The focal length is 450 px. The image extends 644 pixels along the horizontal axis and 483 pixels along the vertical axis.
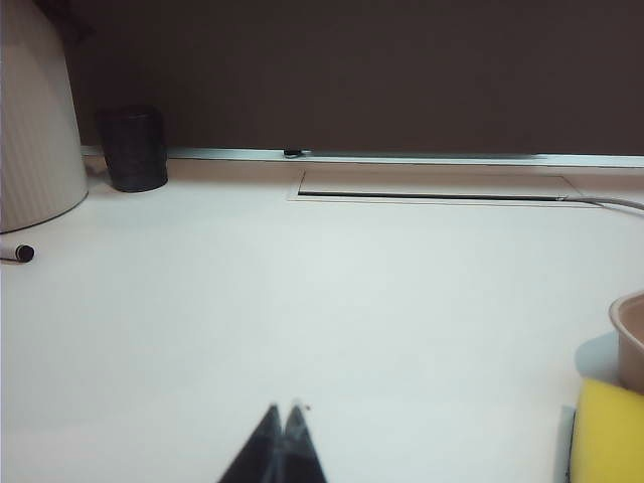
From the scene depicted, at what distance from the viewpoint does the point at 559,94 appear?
0.617m

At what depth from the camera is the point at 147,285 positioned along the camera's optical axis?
408 mm

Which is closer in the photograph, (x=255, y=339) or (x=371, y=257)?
(x=255, y=339)

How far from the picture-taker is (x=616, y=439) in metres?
0.240

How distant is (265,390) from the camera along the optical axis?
30.2 centimetres

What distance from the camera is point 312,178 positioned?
63.6 cm

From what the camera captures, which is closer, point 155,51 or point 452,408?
point 452,408

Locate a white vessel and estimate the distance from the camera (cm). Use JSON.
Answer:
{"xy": [35, 115], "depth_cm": 46.6}

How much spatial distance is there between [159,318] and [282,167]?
36.0 cm

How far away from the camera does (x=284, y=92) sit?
63.9 centimetres

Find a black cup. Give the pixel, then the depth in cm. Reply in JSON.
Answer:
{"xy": [136, 148], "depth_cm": 56.9}

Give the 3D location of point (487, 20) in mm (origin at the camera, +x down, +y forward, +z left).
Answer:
(-279, 574, -199)

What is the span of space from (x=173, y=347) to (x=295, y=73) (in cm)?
42.7

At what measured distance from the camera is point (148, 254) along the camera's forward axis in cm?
45.6

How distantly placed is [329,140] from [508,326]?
0.408 m

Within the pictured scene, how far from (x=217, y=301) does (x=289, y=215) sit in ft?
0.566

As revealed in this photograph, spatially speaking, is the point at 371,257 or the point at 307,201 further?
the point at 307,201

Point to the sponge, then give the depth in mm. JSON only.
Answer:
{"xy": [611, 436], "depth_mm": 242}

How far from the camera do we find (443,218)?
53.0cm

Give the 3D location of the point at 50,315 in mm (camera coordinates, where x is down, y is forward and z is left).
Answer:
(58, 368, 224)
